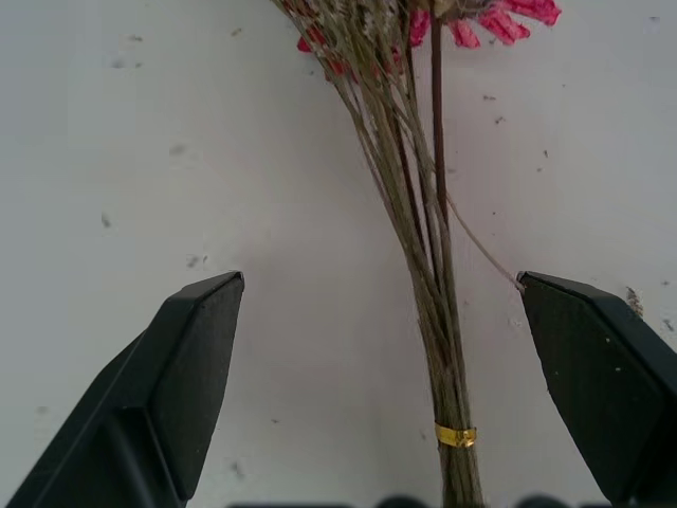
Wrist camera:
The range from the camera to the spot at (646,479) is 6.4 cm.
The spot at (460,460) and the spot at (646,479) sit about 4.2 cm from each other.
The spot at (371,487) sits 11.1 cm from the camera.
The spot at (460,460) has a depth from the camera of 9.9 cm.
